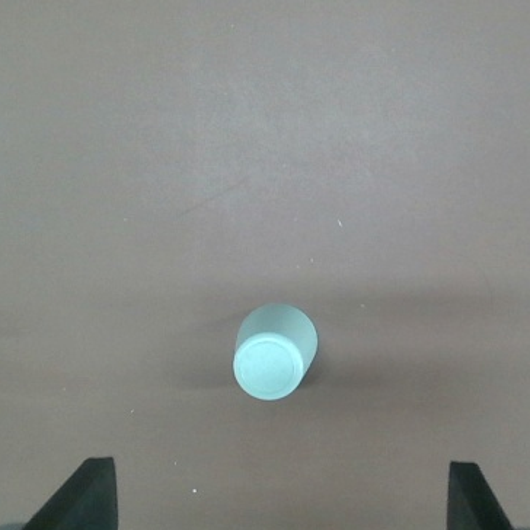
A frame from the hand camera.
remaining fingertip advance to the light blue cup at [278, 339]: 28cm.
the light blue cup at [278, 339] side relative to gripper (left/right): Left.
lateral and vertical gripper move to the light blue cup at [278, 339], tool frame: 2cm left, 3cm down.
